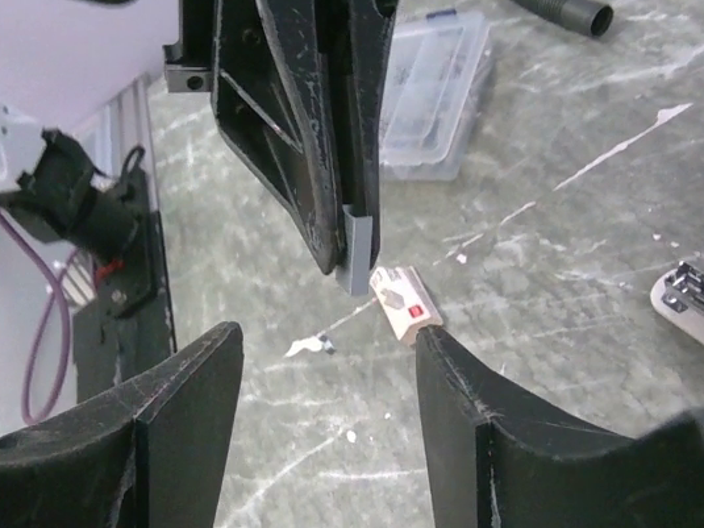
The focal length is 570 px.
Prompt: How far is the thin grey strip at pixel (357, 248) from point (255, 210)? (Unit: inches)
Response: 15.1

Prompt: Which is closer to where the photo was taken from, point (142, 133) or the thin grey strip at pixel (357, 248)?
Response: thin grey strip at pixel (357, 248)

Prompt: What depth does the camera see point (590, 84) at? (Unit: inches)
Response: 16.3

Prompt: Can you tell how far point (346, 115) is from the camera? (Unit: inches)
Response: 6.8

Prompt: Report the point-to-point distance between point (265, 102) and point (212, 249). (Unit: inches)
Response: 14.6

